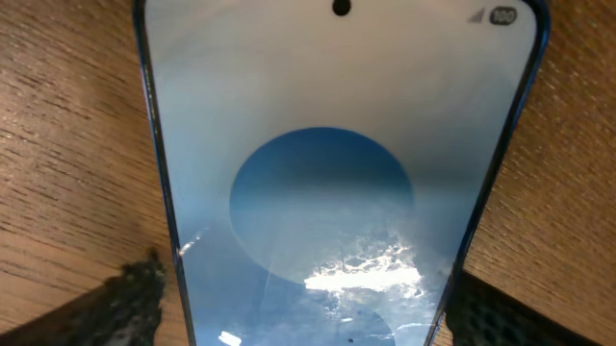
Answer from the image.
The displacement from the fingertips to the phone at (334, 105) in the end-effector frame is one centimetre to the right, six centimetres up and one centimetre back.
